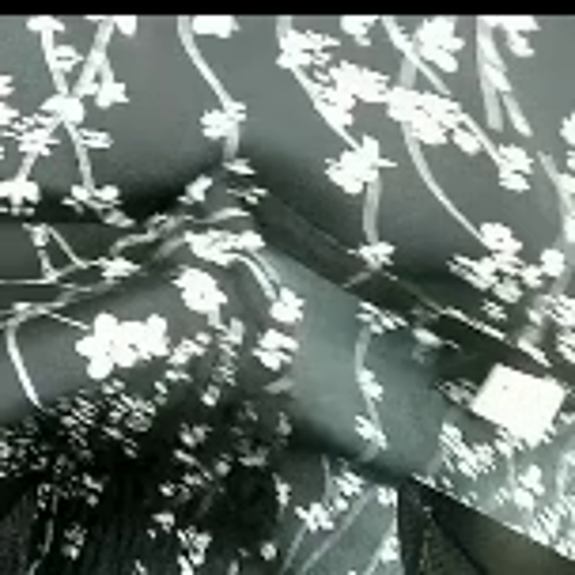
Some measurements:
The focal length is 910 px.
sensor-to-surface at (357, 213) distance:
19.7 centimetres
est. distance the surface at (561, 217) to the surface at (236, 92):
8.3 centimetres
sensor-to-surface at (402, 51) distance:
19.0 centimetres
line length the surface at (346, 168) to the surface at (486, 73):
3.6 centimetres
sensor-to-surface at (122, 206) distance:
17.9 centimetres
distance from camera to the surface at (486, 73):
19.8 centimetres
